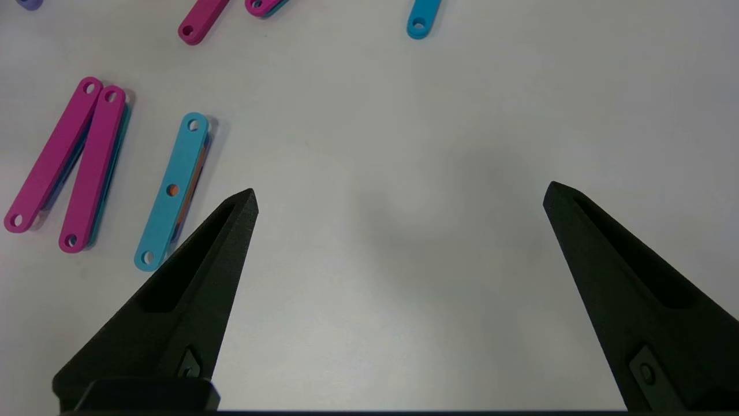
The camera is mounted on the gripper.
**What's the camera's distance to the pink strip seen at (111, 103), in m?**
Approx. 0.283 meters

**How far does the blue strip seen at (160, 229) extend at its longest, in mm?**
Approx. 117 millimeters

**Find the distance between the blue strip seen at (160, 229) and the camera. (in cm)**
Approx. 26.3 centimeters

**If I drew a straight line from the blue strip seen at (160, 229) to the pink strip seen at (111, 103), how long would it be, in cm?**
Approx. 10.8 centimeters

